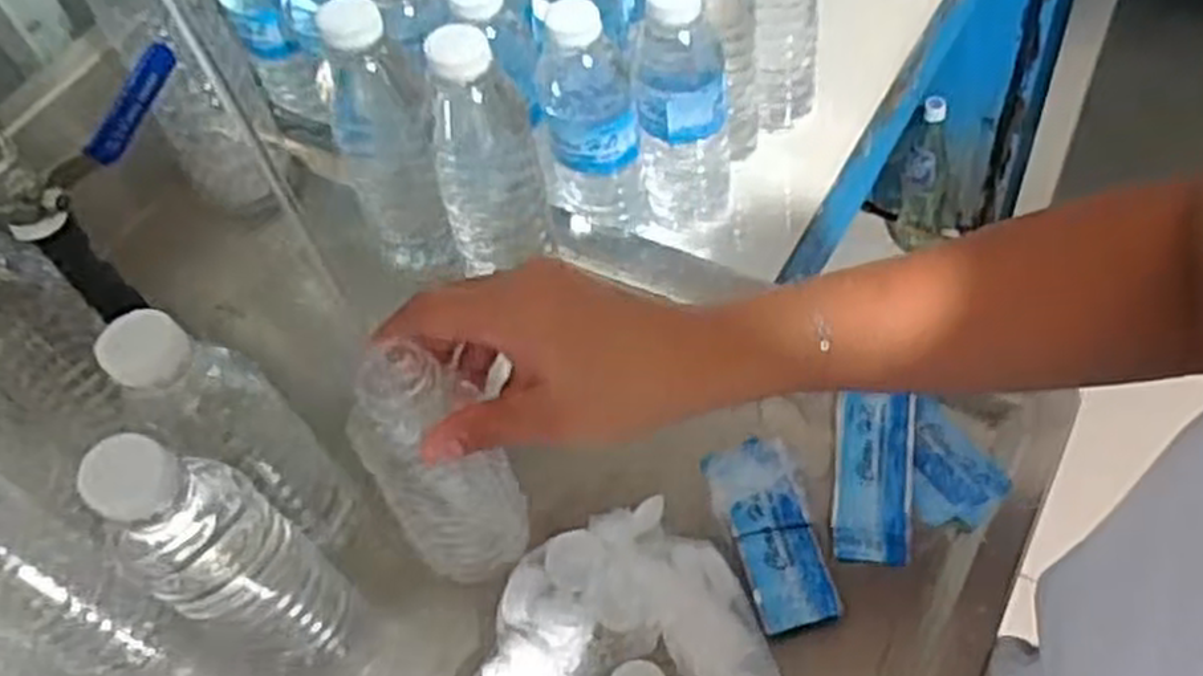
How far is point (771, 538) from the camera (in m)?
0.527
